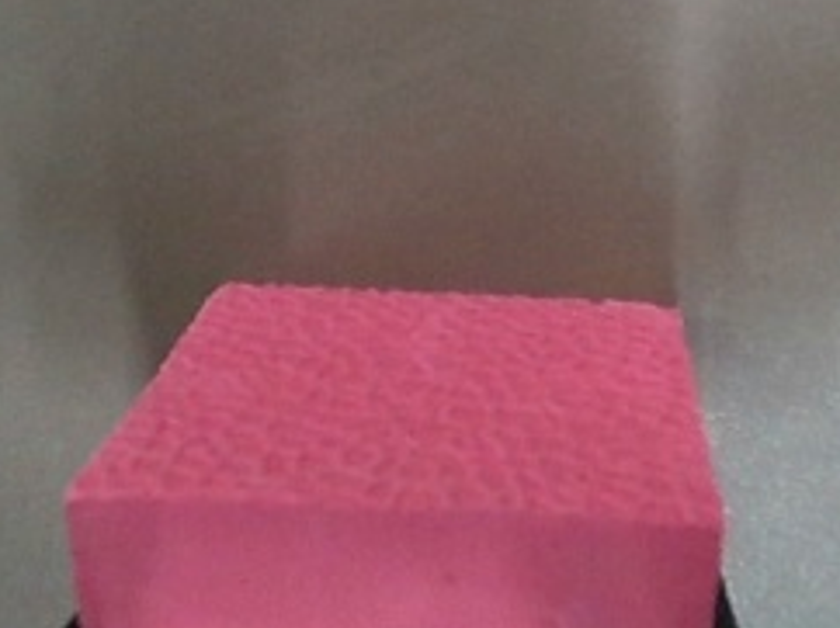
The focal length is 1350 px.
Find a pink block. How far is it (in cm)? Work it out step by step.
Location: (400, 532)
Opposite edges: (85, 624), (709, 624)
Size in pixels = 709 - 85 = 624 px
Real size ~ 5.8 cm
Distance from the camera = focal length * real size / size in pixels = 1350 * 5.8 / 624 = 12.5 cm
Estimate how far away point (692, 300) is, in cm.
17.3
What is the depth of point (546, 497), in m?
0.12
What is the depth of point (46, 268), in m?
0.18
